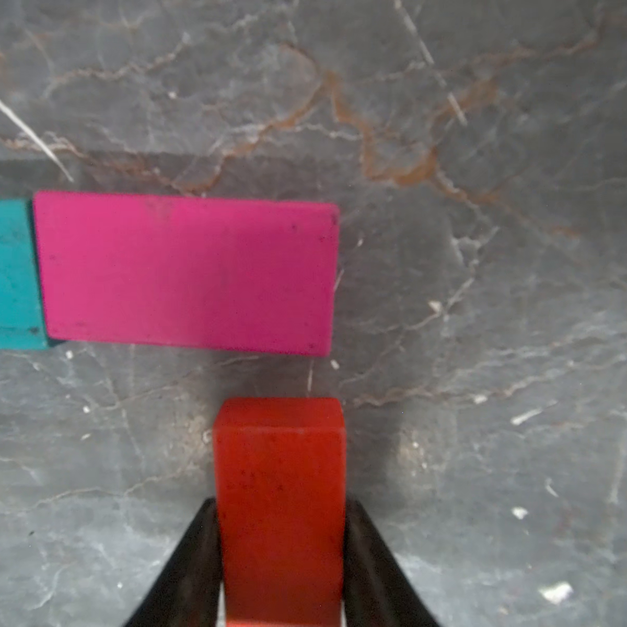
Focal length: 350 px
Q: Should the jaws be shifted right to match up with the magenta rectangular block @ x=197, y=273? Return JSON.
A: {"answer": false}
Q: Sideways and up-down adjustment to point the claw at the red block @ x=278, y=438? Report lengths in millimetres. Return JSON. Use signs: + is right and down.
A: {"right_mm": -3, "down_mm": -32}
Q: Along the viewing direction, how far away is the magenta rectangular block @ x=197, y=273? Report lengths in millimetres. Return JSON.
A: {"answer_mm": 70}
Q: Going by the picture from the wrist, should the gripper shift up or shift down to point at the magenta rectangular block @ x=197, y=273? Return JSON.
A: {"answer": "up"}
